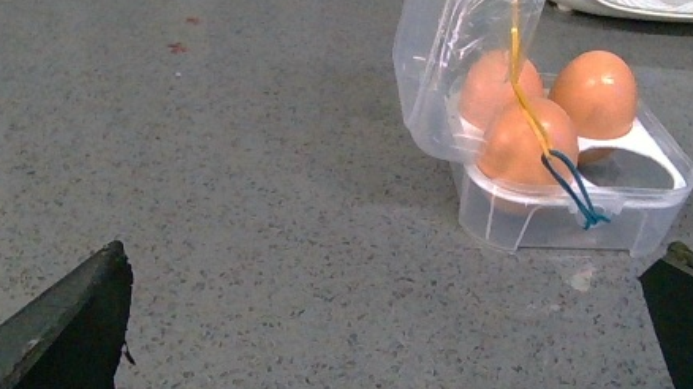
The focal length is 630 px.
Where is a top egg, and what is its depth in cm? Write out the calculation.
Position in the image: (594, 87)
Edges: (573, 62), (627, 130)
Size in the image = √((627 - 573)² + (130 - 62)²) = 87 px
True size ≈ 4.1 cm
Depth = focal length × true size / size in the image = 630 × 4.1 / 87 = 29.7 cm
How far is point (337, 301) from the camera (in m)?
0.247
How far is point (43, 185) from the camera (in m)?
0.301
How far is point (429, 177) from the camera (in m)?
0.319
